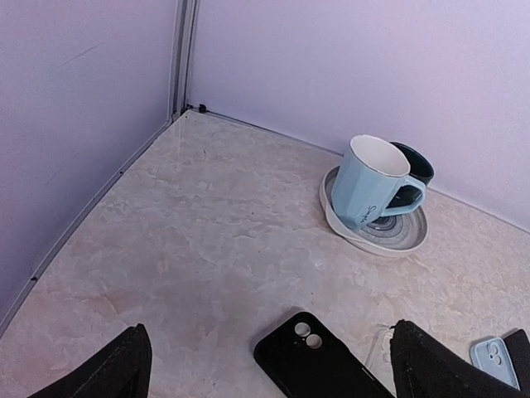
**Question:** Depth from the camera, the black phone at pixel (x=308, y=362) as reference: is the black mug at pixel (x=415, y=157) closer or farther?
**Answer:** farther

**Question:** Gripper should back off from the black phone. Down or up in the image?
**Answer:** up

**Question:** The gripper should back off from the black phone; which way should it move sideways?
**Answer:** left

**Question:** right or left: where does the black mug at pixel (x=415, y=157) have to go to get to the black phone?
**Answer:** left

**Question:** i'm wondering: would 30 cm forward leave the fingertips short of the blue mug at pixel (x=374, y=170)? Write 1 for yes and 0 for no.
**Answer:** 0

**Question:** Which way should someone move the blue mug at pixel (x=374, y=170) so it appears centred left-to-right in the photo, with the camera unchanged?
**Answer:** left

**Question:** Hey, in this wrist-cam shot, is the black phone down or up from the blue mug at pixel (x=374, y=170)?
**Answer:** down

